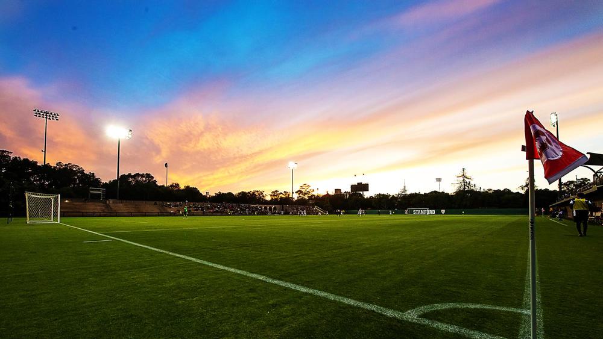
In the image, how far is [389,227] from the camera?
18469 millimetres

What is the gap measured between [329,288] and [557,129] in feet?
147

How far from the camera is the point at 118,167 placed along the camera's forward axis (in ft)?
150

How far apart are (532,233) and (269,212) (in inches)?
2996

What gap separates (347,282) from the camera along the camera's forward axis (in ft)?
15.6

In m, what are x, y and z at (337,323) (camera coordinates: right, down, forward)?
(0.38, 1.60, 3.07)

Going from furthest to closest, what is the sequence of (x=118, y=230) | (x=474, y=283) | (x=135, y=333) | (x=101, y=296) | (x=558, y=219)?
(x=558, y=219) → (x=118, y=230) → (x=474, y=283) → (x=101, y=296) → (x=135, y=333)

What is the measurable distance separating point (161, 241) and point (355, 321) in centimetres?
950

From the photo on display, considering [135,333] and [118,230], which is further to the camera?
[118,230]

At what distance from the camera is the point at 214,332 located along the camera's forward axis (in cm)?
282

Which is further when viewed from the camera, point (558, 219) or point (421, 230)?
point (558, 219)

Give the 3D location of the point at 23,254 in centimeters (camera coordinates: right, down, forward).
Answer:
(-713, 218, 757)

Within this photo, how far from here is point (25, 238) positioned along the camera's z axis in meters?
11.7

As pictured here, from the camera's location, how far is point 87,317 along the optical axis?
3.22 metres

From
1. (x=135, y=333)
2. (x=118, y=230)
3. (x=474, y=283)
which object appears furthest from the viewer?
(x=118, y=230)

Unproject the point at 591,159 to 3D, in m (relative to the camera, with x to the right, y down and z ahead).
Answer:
(9.71, -0.32, 9.85)

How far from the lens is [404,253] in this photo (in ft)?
25.7

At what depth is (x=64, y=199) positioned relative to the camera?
184ft

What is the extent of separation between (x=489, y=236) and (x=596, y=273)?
7.22 m

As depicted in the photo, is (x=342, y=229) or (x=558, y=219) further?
(x=558, y=219)

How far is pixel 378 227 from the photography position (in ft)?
62.8

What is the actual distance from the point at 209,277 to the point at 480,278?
4649 mm

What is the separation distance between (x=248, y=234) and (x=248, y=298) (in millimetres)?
9906
